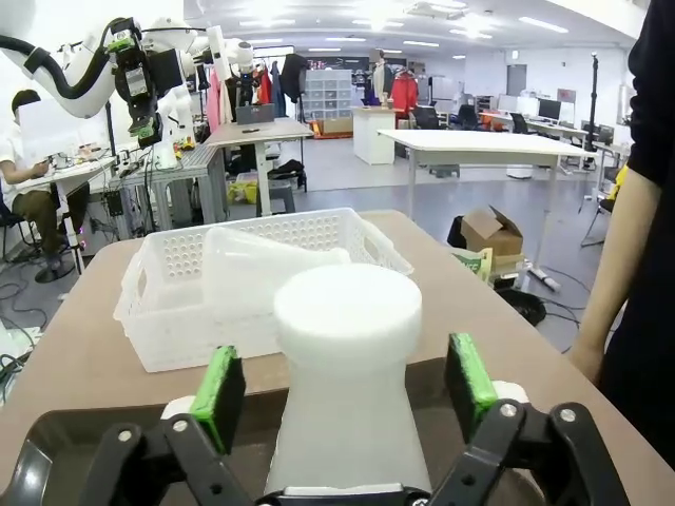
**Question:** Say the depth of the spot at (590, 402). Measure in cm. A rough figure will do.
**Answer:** The spot at (590, 402) sits about 28 centimetres away.

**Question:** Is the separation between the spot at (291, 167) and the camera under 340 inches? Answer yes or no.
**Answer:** yes

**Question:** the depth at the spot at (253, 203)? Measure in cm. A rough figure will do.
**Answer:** Estimated at 379 centimetres.

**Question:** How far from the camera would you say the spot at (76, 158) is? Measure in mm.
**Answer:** I'd estimate 1899 millimetres.

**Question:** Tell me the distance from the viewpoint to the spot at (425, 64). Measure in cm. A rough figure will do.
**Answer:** Estimated at 549 centimetres.

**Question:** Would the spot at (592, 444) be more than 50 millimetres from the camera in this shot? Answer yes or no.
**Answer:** yes

